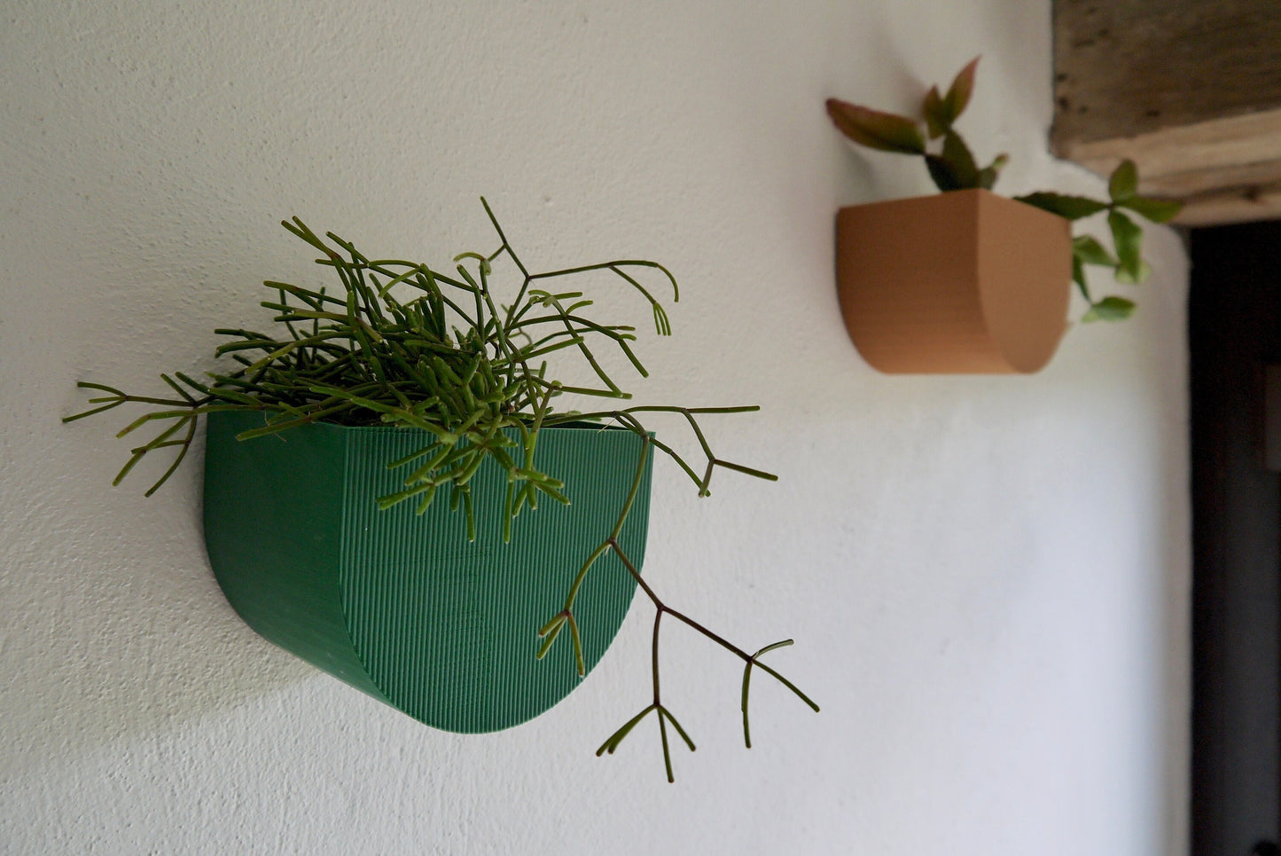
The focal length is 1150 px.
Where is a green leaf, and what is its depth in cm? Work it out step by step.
Pixel: (877, 129)
Endpoints: (828, 110), (924, 146)
Size in pixels = √((924 - 828)² + (146 - 110)²) = 103 px
Physical size ≈ 5.9 cm
Depth = focal length × physical size / size in pixels = 1150 × 5.9 / 103 = 65.9 cm
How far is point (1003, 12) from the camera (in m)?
0.88
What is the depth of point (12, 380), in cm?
33.3
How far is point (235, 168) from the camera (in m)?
0.38
